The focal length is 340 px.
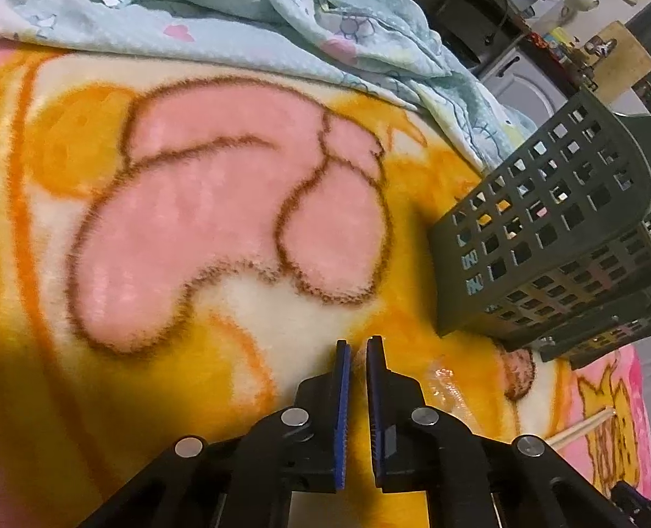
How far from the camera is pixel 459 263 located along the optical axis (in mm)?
159

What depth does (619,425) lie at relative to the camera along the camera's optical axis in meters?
0.230

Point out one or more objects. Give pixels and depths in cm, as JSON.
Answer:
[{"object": "crumpled blue cloth", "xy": [255, 6], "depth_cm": 19.3}]

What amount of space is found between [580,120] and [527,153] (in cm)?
3.3

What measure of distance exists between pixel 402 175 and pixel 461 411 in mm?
141

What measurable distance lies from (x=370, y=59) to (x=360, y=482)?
267 mm

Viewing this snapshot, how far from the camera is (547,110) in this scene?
1028 millimetres

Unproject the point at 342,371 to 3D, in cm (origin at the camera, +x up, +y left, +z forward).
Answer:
(-3.2, -0.5, 9.9)

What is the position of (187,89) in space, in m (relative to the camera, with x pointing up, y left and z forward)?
(0.090, 0.073, 0.148)

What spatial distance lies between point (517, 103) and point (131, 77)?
1418 mm

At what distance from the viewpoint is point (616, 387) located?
259mm

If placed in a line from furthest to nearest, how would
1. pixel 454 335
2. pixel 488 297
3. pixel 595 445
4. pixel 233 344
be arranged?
pixel 595 445 > pixel 454 335 > pixel 488 297 > pixel 233 344

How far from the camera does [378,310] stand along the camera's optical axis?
0.141 metres

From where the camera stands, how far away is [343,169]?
0.175 metres

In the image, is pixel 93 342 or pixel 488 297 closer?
pixel 93 342

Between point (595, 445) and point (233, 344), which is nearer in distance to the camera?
point (233, 344)

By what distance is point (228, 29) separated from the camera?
7.36 inches

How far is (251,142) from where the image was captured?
0.500 ft
